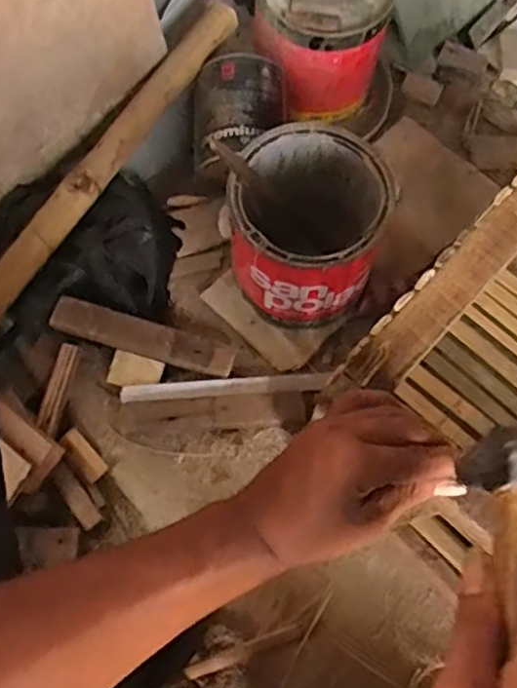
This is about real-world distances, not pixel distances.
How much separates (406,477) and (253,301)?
1.121 ft

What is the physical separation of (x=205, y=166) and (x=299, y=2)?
199 mm

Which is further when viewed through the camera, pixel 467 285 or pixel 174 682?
pixel 174 682

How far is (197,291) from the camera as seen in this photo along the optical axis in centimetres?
73.9

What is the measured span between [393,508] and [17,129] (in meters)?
0.539

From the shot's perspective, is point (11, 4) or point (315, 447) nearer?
point (315, 447)

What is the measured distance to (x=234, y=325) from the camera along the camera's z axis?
72.8cm

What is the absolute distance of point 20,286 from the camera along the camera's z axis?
698mm

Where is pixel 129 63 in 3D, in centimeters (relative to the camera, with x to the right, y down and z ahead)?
(-14.0, -30.4, 71.6)

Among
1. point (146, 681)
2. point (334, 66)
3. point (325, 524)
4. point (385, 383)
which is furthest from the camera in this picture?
point (334, 66)

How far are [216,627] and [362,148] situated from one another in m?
0.478

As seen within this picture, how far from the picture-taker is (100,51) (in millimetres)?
684

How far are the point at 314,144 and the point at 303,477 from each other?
401 millimetres

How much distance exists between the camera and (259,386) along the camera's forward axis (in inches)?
27.39

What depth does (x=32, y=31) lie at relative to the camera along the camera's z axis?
623mm

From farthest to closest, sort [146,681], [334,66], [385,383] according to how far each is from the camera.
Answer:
[334,66], [146,681], [385,383]

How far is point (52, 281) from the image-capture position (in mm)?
690

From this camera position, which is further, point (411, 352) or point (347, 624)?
point (347, 624)

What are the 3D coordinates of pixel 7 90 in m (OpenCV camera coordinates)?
(-0.245, -0.248, 0.647)

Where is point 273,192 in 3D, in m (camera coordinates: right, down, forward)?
(0.016, -0.157, 0.685)

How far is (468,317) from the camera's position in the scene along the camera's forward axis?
69.6cm

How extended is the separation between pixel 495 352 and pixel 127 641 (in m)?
0.490

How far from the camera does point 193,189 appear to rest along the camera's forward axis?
2.562 feet
